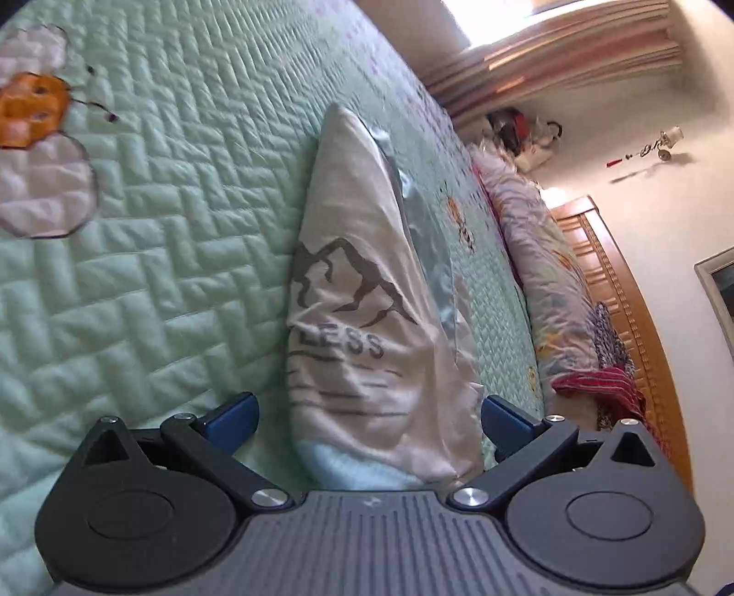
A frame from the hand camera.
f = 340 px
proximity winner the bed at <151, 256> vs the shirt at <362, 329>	bed
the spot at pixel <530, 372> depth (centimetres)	73.3
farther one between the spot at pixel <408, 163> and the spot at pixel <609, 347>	spot at pixel <609, 347>
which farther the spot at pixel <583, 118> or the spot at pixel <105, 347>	spot at pixel <583, 118>
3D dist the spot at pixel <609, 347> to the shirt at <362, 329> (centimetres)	100.4
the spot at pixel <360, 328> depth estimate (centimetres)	17.9
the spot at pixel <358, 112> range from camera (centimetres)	38.9
